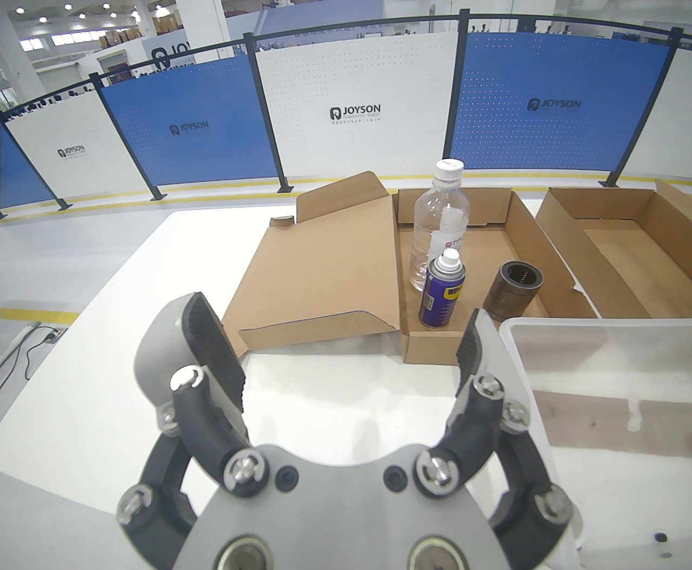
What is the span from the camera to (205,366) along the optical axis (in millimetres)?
88

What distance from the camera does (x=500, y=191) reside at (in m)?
0.454

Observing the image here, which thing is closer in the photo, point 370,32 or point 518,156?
point 370,32

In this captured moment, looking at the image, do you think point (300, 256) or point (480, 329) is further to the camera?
point (300, 256)

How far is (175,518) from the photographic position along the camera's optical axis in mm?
63

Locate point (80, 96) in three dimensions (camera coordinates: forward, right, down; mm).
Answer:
(2144, -2425, -1862)

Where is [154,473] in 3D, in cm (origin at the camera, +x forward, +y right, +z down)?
(7.0, -5.4, 5.1)

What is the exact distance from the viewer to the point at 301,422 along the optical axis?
0.961ft

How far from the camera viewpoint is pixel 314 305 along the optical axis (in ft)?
1.184

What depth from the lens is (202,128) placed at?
2266 mm

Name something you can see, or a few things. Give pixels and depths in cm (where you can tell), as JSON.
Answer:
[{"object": "clear bottle", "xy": [441, 227]}, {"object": "blue spray can", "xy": [441, 291], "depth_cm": 30.2}, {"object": "dark cylinder", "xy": [511, 293], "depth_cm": 31.1}]

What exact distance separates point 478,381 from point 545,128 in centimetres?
274.8

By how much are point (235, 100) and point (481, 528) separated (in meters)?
2.775

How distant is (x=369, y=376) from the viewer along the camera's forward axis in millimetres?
322

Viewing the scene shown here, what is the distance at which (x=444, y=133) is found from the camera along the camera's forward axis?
6.749 ft

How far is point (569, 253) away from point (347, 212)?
1.248 feet

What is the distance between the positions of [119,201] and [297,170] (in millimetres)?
2179

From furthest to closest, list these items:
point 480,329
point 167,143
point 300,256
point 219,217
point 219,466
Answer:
point 167,143 > point 219,217 > point 300,256 > point 480,329 > point 219,466
